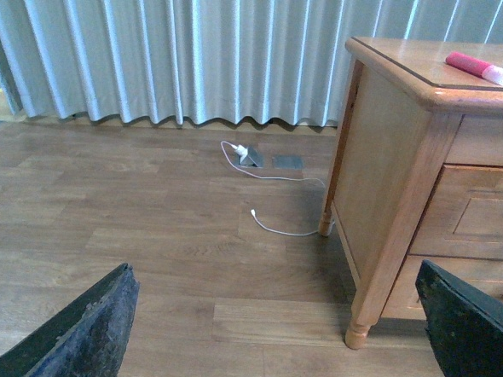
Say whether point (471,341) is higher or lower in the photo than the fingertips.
In the photo, point (471,341) appears lower than the fingertips.
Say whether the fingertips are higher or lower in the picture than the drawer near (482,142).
In the picture, the fingertips appear lower than the drawer near (482,142).
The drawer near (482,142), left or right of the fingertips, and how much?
About 289 mm right.
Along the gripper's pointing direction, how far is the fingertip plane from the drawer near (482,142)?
The drawer near (482,142): 319 mm.
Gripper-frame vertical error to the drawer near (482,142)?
You'd move 66 mm down.
